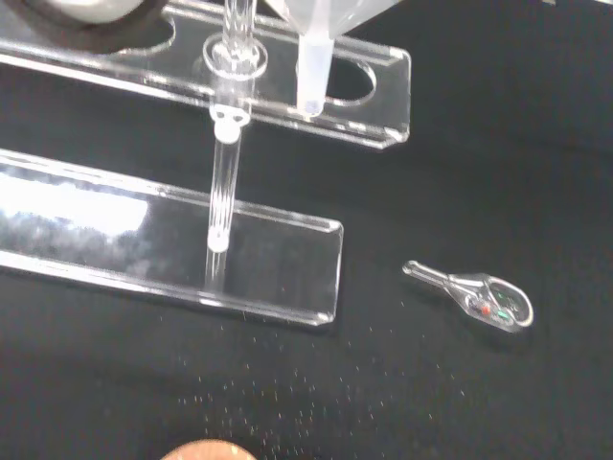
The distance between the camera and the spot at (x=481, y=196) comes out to 22.0in.
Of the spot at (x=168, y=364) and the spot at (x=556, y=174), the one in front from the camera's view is the spot at (x=168, y=364).
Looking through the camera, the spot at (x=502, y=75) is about 26.8in away.
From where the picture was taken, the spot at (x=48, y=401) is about 14.8in away.
